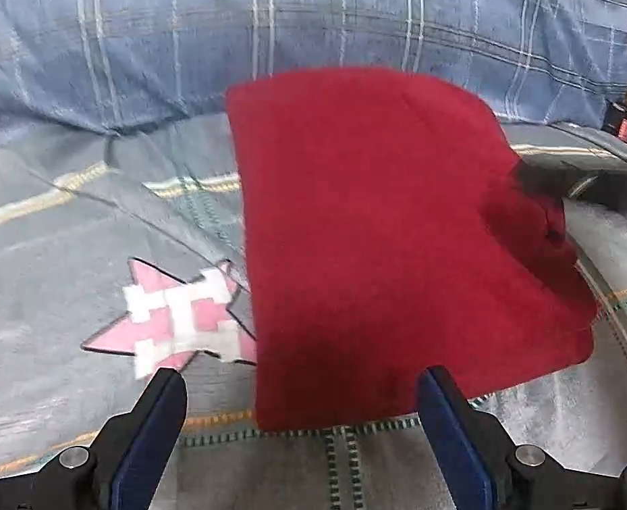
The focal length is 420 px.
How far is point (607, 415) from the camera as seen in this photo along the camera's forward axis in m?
0.20

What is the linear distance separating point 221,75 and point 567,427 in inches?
15.33

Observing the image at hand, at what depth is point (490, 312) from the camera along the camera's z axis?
21.6cm

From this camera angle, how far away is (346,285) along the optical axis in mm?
214

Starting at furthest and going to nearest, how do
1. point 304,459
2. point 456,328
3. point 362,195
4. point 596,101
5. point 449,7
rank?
point 596,101 > point 449,7 > point 362,195 > point 456,328 > point 304,459

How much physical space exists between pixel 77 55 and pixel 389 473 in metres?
0.39

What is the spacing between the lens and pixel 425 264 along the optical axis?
8.87 inches

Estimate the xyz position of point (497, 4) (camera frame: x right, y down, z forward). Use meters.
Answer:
(0.212, -0.285, 0.382)

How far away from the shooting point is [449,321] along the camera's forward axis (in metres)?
0.21

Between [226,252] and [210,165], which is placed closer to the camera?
[226,252]

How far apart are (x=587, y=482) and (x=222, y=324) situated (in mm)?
194

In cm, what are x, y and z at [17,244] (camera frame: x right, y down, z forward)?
(-20.5, -0.8, 23.9)

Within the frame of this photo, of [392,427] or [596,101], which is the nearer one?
[392,427]

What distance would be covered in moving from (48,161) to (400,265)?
29.1 cm

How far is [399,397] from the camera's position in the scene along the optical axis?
0.19 metres

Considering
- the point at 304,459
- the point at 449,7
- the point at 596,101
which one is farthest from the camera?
the point at 596,101

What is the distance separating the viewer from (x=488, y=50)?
41.0 centimetres

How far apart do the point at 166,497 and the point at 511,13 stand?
54.1cm

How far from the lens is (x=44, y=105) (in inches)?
12.10

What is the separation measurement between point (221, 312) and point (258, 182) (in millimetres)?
83

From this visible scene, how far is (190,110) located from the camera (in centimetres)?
37.3

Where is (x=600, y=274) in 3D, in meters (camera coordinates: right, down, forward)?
(0.226, 0.014, 0.273)
